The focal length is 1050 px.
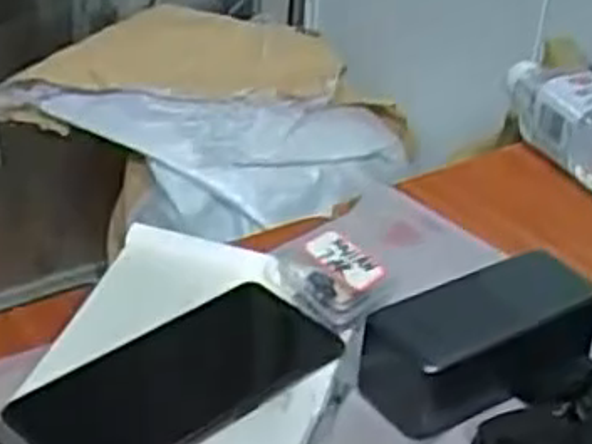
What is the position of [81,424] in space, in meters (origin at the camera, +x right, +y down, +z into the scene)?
(-0.101, 0.095, 0.496)

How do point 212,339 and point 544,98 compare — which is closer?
point 212,339

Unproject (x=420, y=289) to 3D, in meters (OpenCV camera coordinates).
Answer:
(0.066, 0.036, 0.558)

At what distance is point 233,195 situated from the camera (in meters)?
1.222

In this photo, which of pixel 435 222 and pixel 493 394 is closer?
pixel 493 394

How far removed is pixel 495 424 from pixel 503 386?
2.5 centimetres

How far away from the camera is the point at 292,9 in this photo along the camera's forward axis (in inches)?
56.59

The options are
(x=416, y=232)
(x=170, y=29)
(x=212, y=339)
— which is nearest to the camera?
(x=212, y=339)

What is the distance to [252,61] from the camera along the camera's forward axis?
1.161 m

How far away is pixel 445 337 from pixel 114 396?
16.7 centimetres

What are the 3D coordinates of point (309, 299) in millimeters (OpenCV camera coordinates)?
(7, 43, 588)

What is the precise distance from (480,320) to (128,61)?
0.706m

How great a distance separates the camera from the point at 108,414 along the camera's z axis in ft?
1.645

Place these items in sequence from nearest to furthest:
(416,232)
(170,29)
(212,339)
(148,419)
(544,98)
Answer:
(148,419), (212,339), (416,232), (544,98), (170,29)

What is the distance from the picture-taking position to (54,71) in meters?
1.154

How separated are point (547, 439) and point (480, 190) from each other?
25.0 centimetres

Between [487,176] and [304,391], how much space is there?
270mm

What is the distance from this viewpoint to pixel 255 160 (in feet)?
3.902

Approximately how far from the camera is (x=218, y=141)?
1185mm

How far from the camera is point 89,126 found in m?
1.224

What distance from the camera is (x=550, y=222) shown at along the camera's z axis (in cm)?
69.9

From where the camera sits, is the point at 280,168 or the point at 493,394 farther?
the point at 280,168

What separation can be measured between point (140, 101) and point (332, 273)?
0.648 metres
